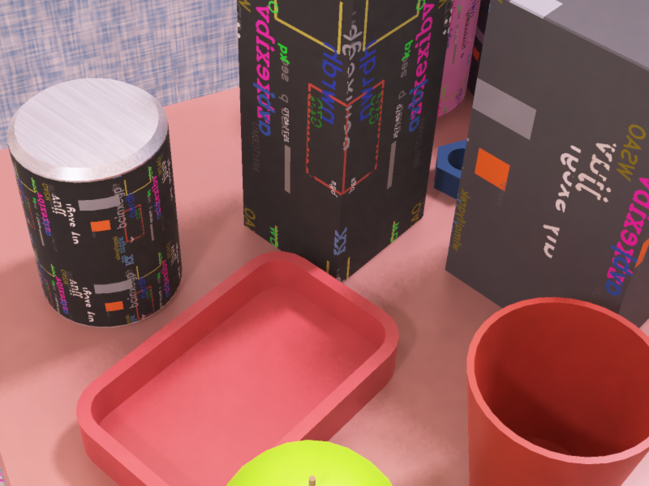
Prompt: Tell me the distance from the viewpoint to the can located at 98,199. In inches, please. Number only.
Response: 18.7

Prompt: Camera distance of the tray located at 239,377, in inches? Number only.
Response: 20.5

Prompt: Find the depth of the spot at 555,287. In inches, please. Number only.
Response: 20.5

Prompt: Say the depth of the spot at 484,259. In inches, please. Number only.
Response: 21.6

Prompt: closest to cam between the spot at 470,144 and the spot at 226,33?
Response: spot at 470,144

